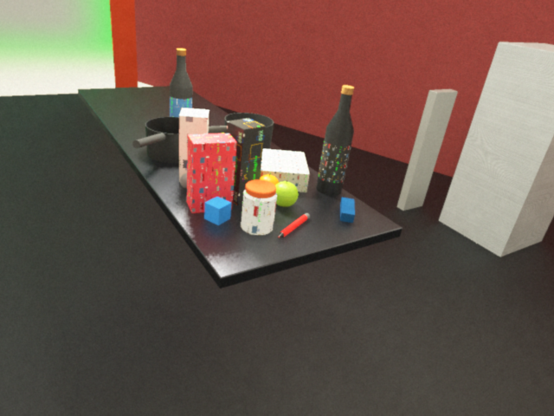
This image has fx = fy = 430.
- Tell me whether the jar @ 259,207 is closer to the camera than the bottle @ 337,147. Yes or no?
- Yes
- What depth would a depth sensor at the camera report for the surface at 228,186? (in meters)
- 1.065 m
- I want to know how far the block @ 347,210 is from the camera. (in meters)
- 1.119 m
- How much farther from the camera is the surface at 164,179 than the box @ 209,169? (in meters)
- 0.188 m
